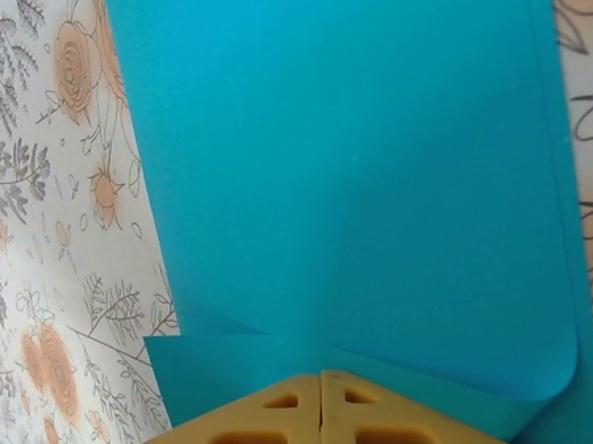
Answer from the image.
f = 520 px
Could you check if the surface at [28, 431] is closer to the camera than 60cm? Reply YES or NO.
YES
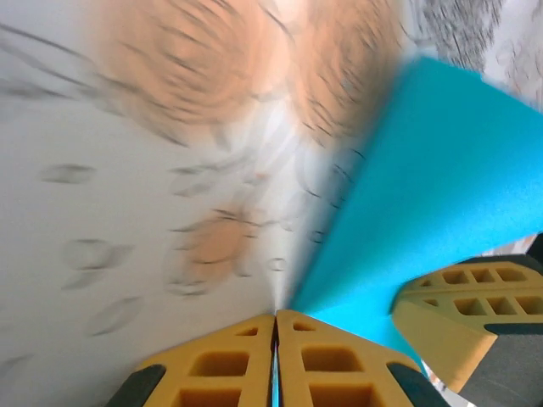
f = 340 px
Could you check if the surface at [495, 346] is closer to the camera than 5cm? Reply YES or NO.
NO
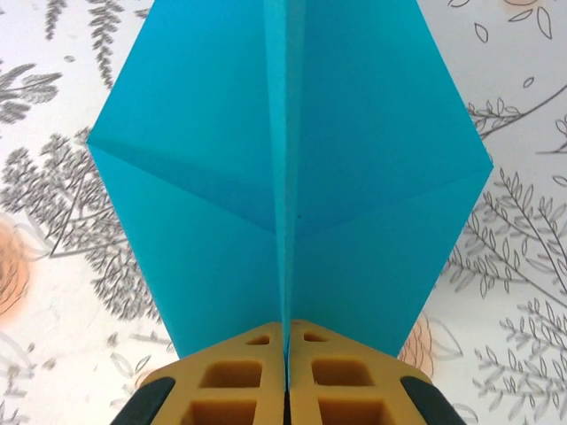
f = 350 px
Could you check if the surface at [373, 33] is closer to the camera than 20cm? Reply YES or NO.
YES
